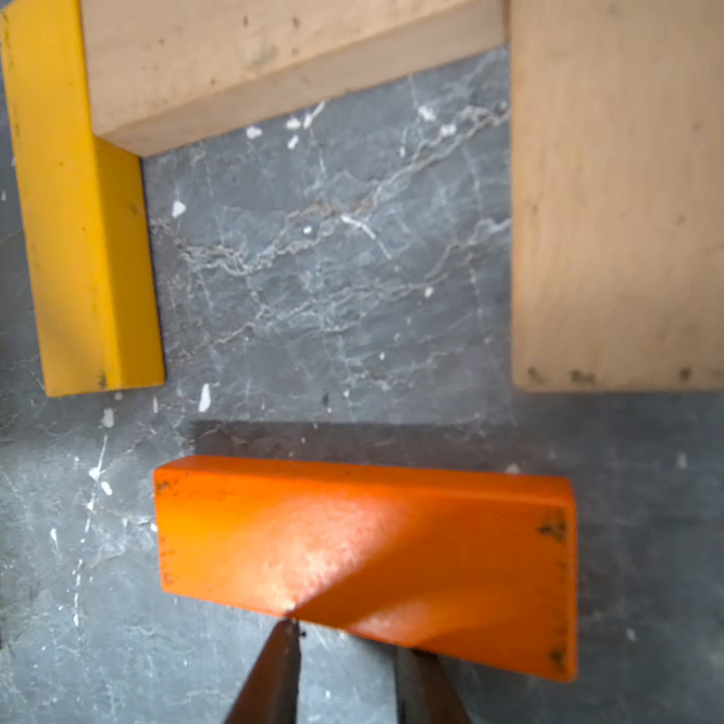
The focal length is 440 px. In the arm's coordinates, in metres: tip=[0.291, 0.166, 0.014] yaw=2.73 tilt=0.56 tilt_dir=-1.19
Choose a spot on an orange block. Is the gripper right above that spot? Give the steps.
Orange block: at (366, 564)
Where the gripper would land: (367, 624)
Error right in the image ≈ 0.007 m
Error up in the image ≈ 0.022 m
Image right, in the arm's axes = (cos(yaw), sin(yaw)) = (cos(2.73), sin(2.73)) = (-0.916, 0.400)
Image up, in the arm's axes = (-sin(yaw), cos(yaw)) = (-0.400, -0.916)
Move = error right × image right + error up × image up = 0.007 × (-0.916, 0.400) + 0.022 × (-0.400, -0.916) = (-0.015, -0.017) m
New position = tip + move = (0.291, 0.166) + (-0.015, -0.017) = (0.276, 0.149) m
Distance to move = √((-0.015)² + (-0.017)²) = 0.023 m
Lined up (within 0.02 m)? 0.023 ≥ 0.02, so no
